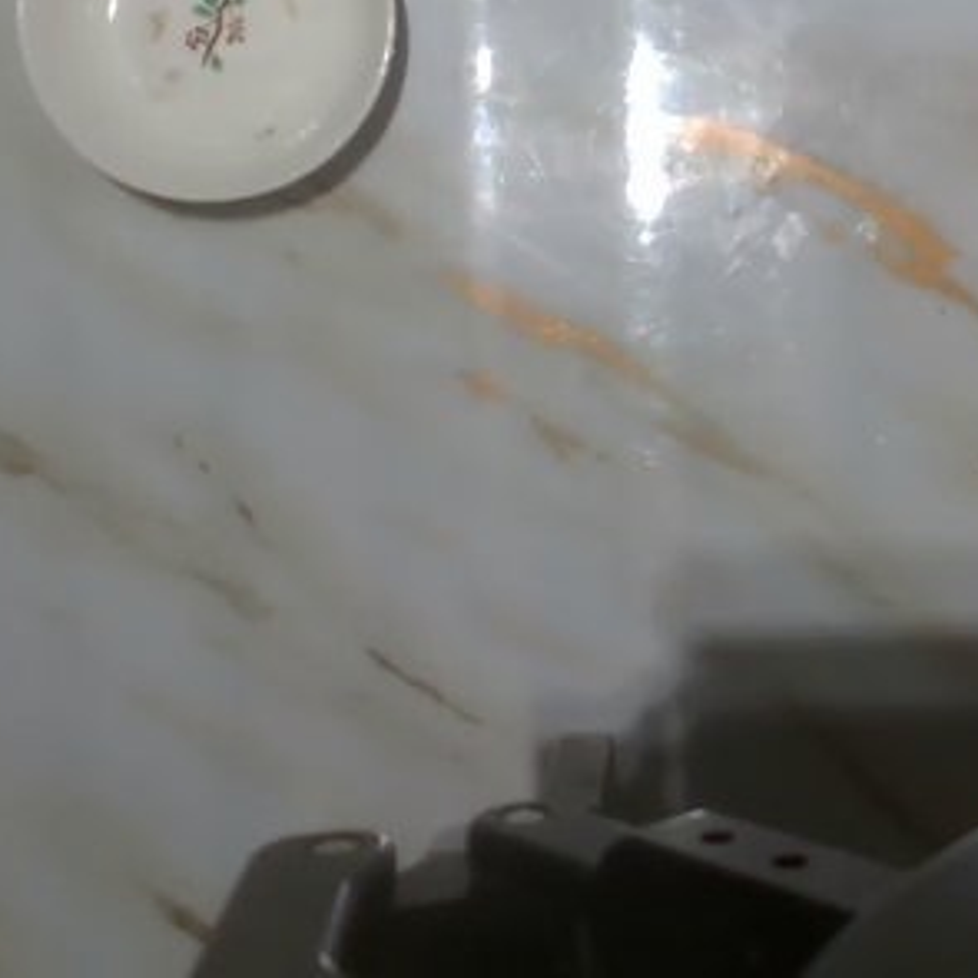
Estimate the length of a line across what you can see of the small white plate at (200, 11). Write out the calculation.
Real size ≈ 10.1 cm
Edges: (18, 11), (392, 11)
Size in pixels = 392 - 18 = 374 px
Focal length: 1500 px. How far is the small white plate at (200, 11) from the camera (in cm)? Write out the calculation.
Distance = focal length * real size / size in pixels = 1500 * 10.1 / 374 = 40.5 cm
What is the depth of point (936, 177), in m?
0.425
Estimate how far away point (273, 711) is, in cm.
43.0
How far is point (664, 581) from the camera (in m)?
0.429
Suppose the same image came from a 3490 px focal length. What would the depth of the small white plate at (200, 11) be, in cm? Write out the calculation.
Distance = focal length * real size / size in pixels = 3490 * 10.1 / 374 = 94.2 cm
